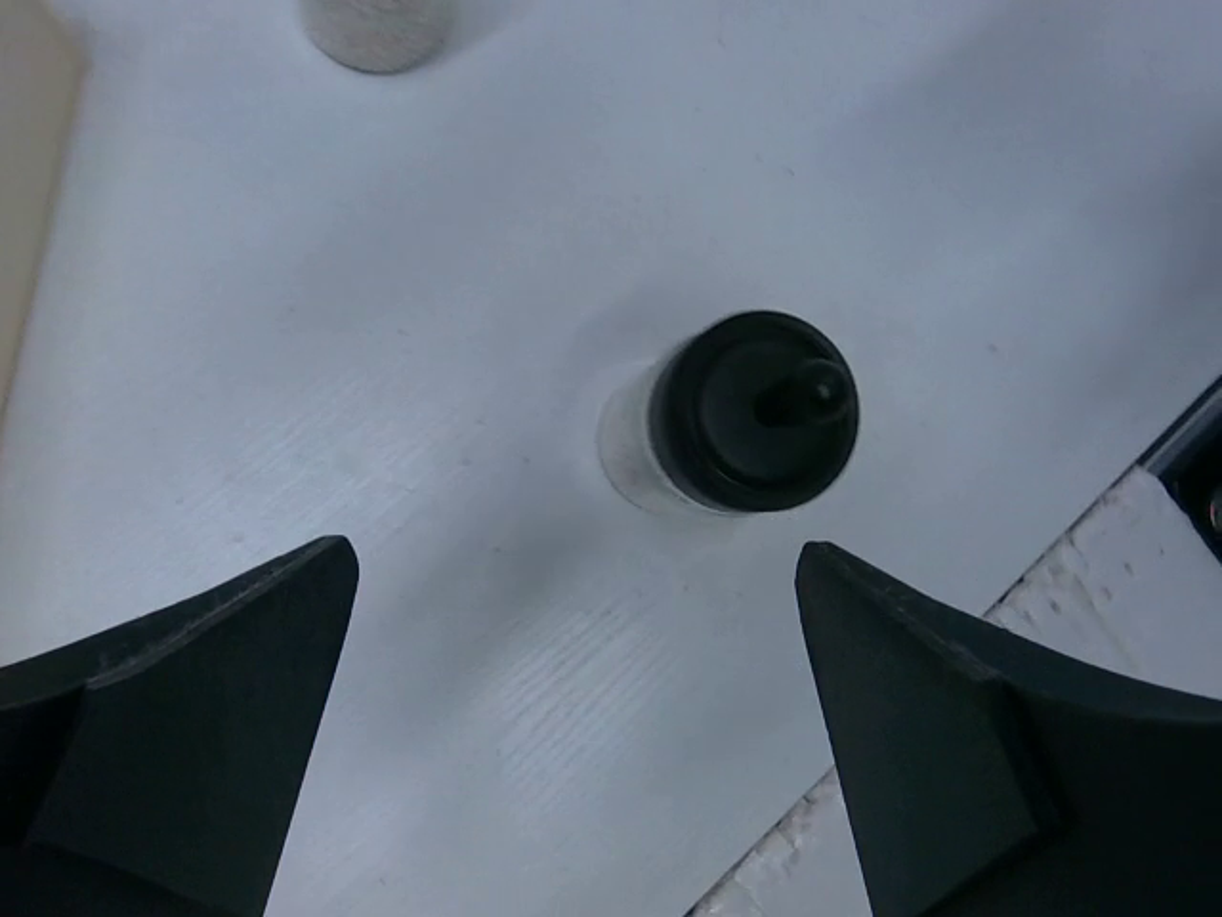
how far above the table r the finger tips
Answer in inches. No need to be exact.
~7 in.
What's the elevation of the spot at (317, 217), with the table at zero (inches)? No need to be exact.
~0 in.
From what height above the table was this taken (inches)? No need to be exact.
~12 in.
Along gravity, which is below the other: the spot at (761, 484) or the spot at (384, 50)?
The spot at (384, 50).
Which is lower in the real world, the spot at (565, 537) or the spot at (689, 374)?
The spot at (565, 537).
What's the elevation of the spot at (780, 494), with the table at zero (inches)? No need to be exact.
~4 in.
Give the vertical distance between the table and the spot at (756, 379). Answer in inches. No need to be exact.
~4 in.
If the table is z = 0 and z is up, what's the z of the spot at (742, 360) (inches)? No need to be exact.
~4 in.
